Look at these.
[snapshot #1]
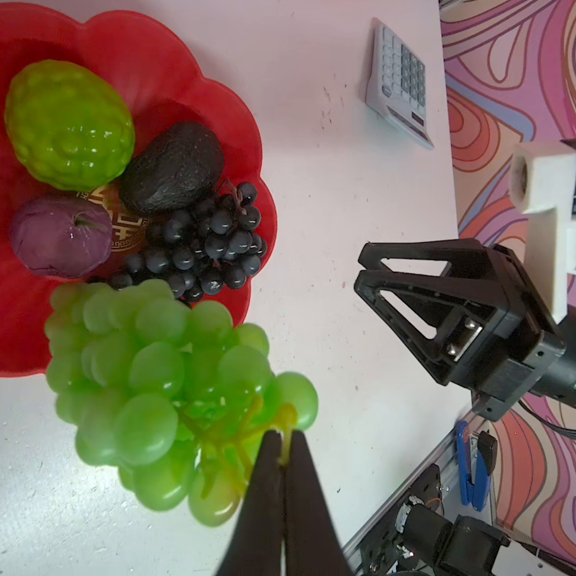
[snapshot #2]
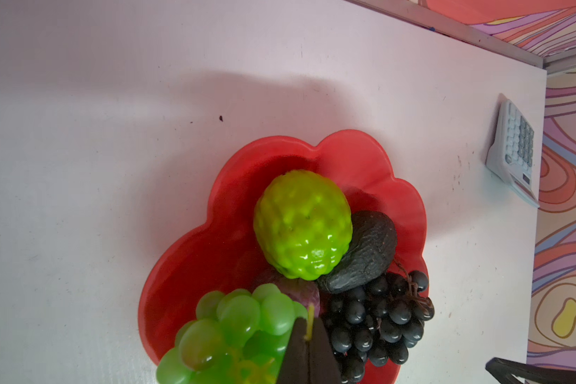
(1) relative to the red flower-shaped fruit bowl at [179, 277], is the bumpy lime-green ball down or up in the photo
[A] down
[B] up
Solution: [B]
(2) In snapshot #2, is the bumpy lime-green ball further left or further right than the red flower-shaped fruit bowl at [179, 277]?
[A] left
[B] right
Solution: [B]
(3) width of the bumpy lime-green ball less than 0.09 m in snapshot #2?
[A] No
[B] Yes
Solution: [B]
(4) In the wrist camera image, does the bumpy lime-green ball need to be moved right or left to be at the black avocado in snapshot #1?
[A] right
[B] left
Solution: [A]
